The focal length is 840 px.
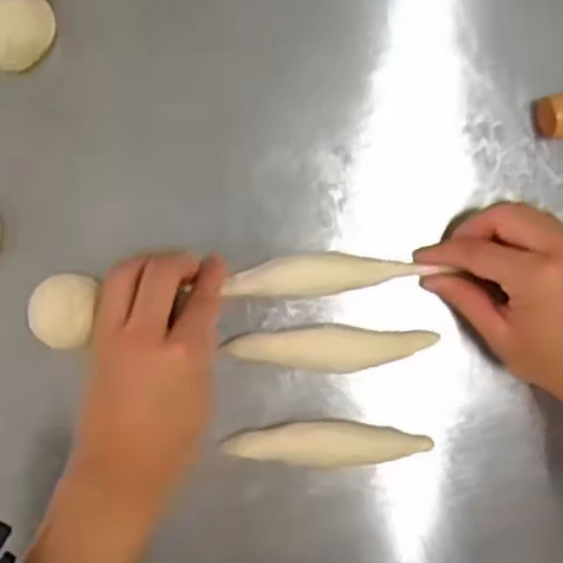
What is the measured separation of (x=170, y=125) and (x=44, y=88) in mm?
83

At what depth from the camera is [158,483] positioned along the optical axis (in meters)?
0.464

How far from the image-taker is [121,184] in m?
0.568

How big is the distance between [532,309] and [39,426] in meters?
0.328

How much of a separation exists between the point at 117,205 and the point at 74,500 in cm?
21.1

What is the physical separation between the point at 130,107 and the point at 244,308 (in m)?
0.155

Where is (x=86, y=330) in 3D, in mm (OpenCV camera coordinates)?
(-116, 29, 496)

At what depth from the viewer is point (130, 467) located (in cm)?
45.5

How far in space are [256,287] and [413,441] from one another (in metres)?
0.142

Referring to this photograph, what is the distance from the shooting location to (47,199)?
1.840 feet

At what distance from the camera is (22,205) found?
0.557m

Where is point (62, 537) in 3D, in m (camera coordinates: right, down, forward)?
(-0.114, 0.133, 0.431)

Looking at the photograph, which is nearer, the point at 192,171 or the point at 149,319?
the point at 149,319

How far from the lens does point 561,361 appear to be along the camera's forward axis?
0.485 m

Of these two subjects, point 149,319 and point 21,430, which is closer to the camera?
point 149,319

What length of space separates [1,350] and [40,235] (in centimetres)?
8.0

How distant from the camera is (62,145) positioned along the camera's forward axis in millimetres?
558

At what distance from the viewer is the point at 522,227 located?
1.651 ft

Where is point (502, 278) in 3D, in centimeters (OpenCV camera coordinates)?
(12.8, -0.1, 49.4)

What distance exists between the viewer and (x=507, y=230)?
506 millimetres
